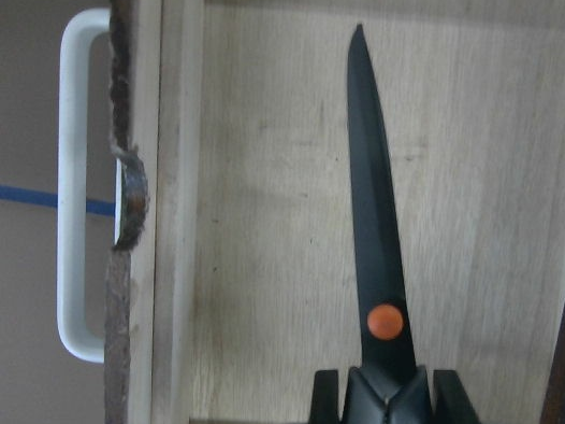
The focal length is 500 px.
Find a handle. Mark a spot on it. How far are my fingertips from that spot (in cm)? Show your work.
Where the fingertips would meet: at (385, 401), depth ≈ 16.0 cm
Handle: at (89, 24), depth ≈ 22.7 cm
Forward = object depth − fingertip depth = 22.7 − 16.0 = 6.7 cm
Right of the fingertips ≈ -13.0 cm
Down from the fingertips ≈ -14.8 cm
Distance = √(forward² + right² + down²) = √(6.7² + (-13.0)² + (-14.8)²) = 20.8 cm
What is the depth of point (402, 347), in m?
0.14
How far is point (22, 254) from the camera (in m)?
0.36
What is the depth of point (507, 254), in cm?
28.7
